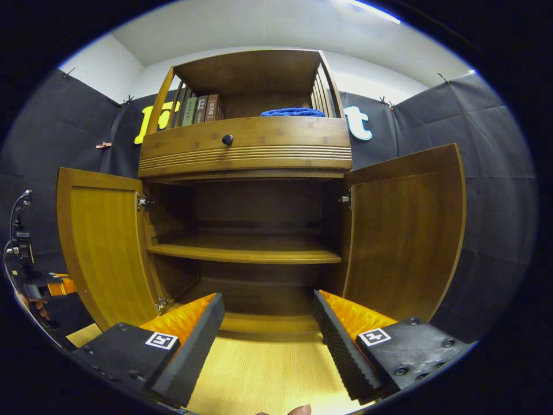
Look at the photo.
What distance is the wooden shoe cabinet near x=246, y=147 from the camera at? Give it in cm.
40.5 cm
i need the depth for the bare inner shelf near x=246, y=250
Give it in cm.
52.1 cm
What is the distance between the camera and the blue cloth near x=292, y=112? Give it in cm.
49.4 cm
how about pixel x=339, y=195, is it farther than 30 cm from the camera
yes
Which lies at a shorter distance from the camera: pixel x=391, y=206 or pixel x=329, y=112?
pixel x=391, y=206
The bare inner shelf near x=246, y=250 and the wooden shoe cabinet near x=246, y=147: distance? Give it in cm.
32.3 cm
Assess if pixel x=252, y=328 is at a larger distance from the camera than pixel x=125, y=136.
no
